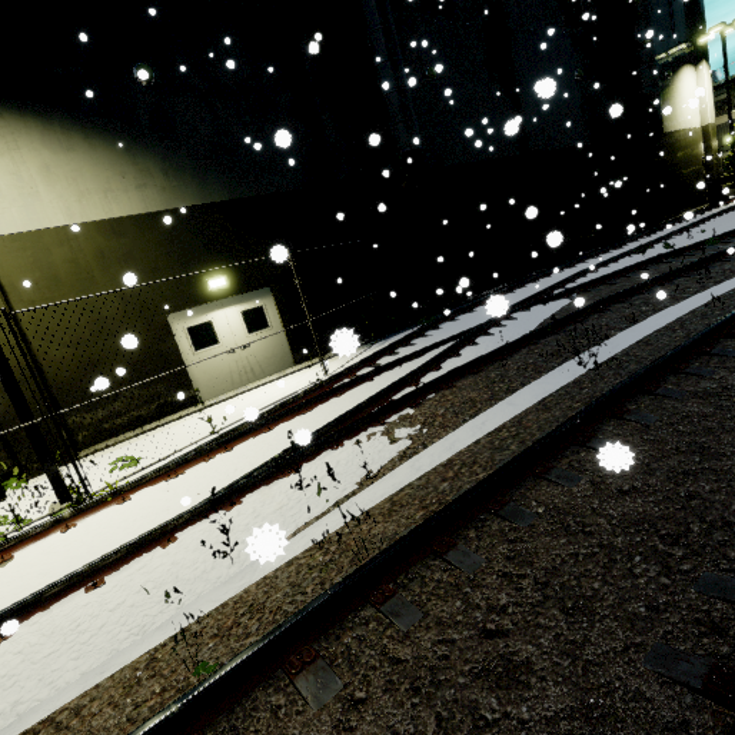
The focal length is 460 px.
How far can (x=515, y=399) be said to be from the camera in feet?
21.4

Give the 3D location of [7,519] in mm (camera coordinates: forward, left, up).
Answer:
(7462, 5849, -2486)

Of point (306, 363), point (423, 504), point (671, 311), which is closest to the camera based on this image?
point (423, 504)

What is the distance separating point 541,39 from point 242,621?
82.6 feet

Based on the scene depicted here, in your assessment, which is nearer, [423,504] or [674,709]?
[674,709]

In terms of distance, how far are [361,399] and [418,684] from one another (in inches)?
223

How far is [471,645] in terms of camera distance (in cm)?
262

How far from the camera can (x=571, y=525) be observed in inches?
133

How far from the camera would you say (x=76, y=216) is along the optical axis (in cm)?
1069

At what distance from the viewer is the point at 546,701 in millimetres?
2200

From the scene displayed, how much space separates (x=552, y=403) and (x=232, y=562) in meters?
4.17

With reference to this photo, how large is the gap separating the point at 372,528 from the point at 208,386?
9483 millimetres

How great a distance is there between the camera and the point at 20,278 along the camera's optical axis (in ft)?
33.2

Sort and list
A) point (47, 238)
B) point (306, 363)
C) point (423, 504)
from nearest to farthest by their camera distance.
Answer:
point (423, 504) < point (47, 238) < point (306, 363)

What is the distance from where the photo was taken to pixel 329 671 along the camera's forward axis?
8.82ft

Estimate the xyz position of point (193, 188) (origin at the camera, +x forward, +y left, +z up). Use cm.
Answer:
(1216, 457, 471)

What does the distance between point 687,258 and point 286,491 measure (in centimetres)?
1343

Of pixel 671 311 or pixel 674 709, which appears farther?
pixel 671 311

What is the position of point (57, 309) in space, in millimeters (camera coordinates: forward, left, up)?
(10514, 7057, 1306)

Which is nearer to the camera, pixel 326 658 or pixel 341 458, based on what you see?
pixel 326 658

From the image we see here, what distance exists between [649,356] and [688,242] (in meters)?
13.9

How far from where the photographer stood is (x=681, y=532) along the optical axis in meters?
3.01

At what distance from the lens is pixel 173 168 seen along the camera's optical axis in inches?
467
